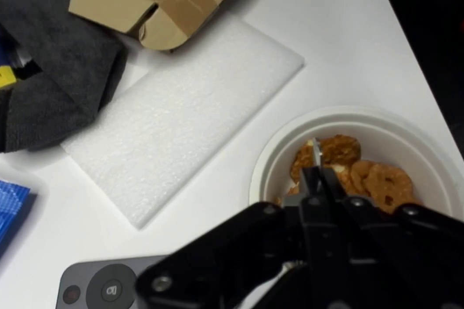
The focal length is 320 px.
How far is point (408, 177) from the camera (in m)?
0.260
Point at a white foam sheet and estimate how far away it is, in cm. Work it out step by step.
Position in the image: (192, 111)
Edges: (100, 188), (267, 36)
Size in the image = √((267 − 100)² + (188 − 36)²) = 226 px
Real size ≈ 23.2 cm
Distance from the camera = focal length × real size ÷ size in the image = 320 × 23.2 ÷ 226 = 32.8 cm
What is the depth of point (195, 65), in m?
0.341
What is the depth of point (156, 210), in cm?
28.0
